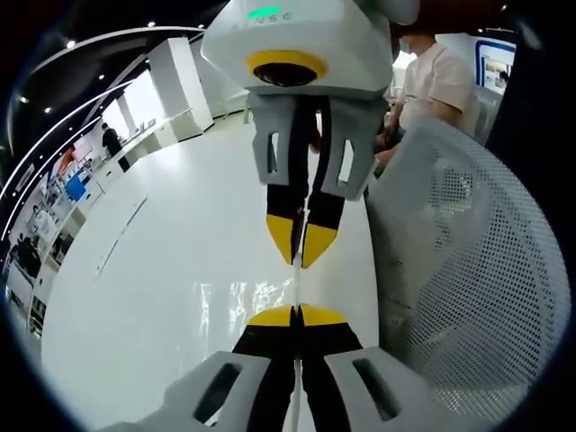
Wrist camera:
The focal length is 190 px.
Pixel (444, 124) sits 141 mm from the camera.
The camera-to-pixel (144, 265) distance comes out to 269 mm.
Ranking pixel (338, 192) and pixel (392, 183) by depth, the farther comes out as pixel (392, 183).
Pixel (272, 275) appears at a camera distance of 226 mm.
